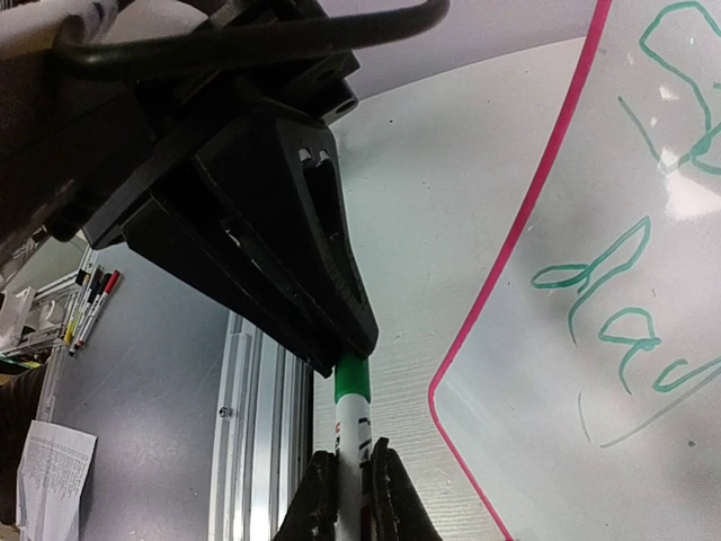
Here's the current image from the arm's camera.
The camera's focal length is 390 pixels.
Between the spot at (408,300) and the spot at (267,125), how far is it? I need it in cm. Answer: 27.5 centimetres
camera-to-spot at (294,352) minus camera-to-spot at (267,125)? I need it in cm. Answer: 3.7 centimetres
So how far away from us is the spot at (444,275) in this picture? I need it in cm. Answer: 33.8 centimetres
please estimate depth for the spot at (632,211)
I need it in cm. Answer: 10.6 centimetres
Which is closer to the camera if you compare the spot at (144,517) and the spot at (661,180)? Answer: the spot at (661,180)
In this image, is the spot at (408,300) over 70 centimetres away from the camera? Write 1 for yes and 0 for no. Answer: 0
If you measured straight from the spot at (444,275) to the spot at (661,180) with a ruler, what would you get? I need it in cm. Answer: 24.8 centimetres
How far do you reckon the spot at (632,211) is from the spot at (294,352)? I need it in cm. Answer: 12.1 centimetres
